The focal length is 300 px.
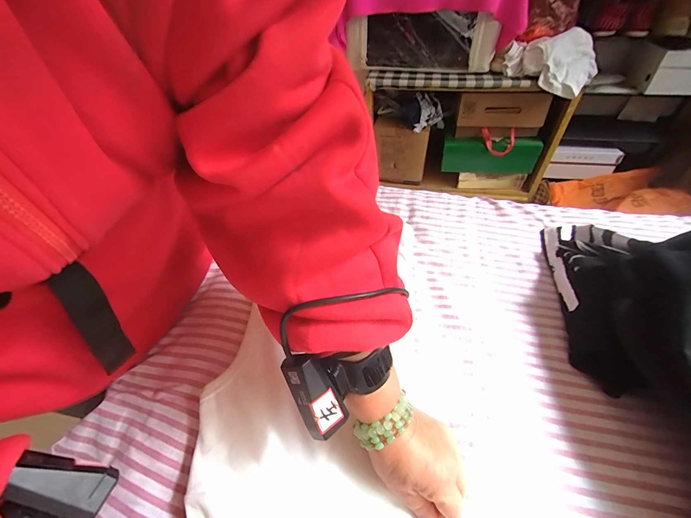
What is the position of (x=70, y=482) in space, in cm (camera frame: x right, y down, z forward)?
(-19.9, 16.2, 21.9)

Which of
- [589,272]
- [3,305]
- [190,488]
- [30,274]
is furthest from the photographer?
[589,272]

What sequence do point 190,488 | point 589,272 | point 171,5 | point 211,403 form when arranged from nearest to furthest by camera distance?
point 171,5 < point 190,488 < point 211,403 < point 589,272

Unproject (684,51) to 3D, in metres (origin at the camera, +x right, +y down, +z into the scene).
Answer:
(1.017, -0.624, 0.907)

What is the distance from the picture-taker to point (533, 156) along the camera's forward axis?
45.51 inches

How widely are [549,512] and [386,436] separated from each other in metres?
0.188

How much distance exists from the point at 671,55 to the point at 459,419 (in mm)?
1343

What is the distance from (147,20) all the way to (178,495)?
15.75 inches

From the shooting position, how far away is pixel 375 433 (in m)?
0.277

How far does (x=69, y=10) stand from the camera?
0.133 m

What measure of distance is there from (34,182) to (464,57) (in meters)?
1.215

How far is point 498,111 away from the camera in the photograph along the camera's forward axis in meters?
1.086

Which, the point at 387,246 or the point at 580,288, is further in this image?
the point at 580,288

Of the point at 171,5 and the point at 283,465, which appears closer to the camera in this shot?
the point at 171,5

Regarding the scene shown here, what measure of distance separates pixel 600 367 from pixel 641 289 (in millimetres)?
107

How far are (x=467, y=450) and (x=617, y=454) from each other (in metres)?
0.161

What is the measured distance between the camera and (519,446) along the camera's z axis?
0.339m

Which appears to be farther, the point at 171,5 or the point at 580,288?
the point at 580,288

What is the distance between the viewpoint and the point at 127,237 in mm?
328

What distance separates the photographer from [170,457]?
328 mm

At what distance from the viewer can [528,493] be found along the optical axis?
309mm

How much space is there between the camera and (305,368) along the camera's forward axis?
247 mm

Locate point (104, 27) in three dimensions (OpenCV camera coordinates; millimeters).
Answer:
(-115, -110, 144)
